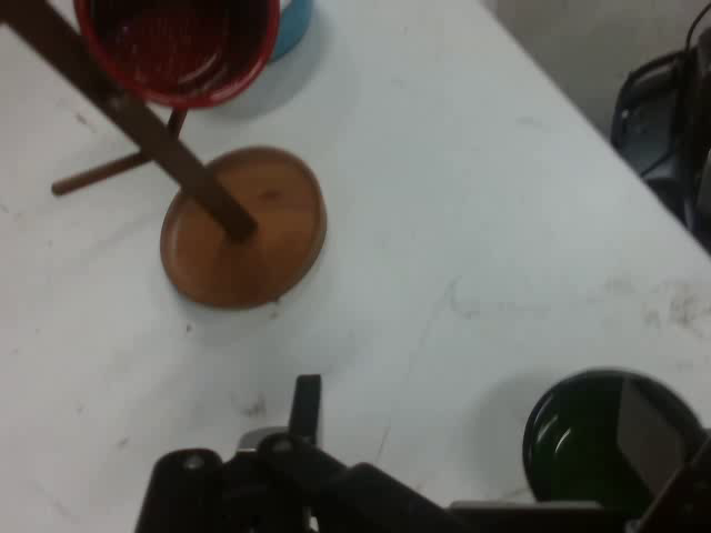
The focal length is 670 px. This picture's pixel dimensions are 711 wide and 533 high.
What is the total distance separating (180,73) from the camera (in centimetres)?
40.5

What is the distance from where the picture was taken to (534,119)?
518 mm

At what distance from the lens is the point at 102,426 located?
53.1 centimetres

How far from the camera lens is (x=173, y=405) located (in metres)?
0.518

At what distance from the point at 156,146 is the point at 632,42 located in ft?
3.231

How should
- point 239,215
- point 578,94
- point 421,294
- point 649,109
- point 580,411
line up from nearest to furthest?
point 580,411, point 421,294, point 239,215, point 649,109, point 578,94

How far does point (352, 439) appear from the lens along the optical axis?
464 mm

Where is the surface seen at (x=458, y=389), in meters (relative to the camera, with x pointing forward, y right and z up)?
(0.456, 0.069, -0.084)

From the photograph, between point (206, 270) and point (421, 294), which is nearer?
point (421, 294)

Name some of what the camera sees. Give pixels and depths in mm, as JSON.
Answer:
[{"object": "blue bowl", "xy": [291, 27], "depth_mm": 598}, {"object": "red mug", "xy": [177, 51], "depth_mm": 406}]

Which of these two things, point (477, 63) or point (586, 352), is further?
point (477, 63)

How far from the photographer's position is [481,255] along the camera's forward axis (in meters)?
0.487

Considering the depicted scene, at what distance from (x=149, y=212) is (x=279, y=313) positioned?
174 millimetres

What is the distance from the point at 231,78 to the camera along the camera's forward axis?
1.214 ft

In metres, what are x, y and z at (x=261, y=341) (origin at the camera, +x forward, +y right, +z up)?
(0.516, -0.073, -0.058)

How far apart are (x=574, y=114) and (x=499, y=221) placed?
0.102 metres

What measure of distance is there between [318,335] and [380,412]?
0.077m

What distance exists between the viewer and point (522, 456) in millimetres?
412
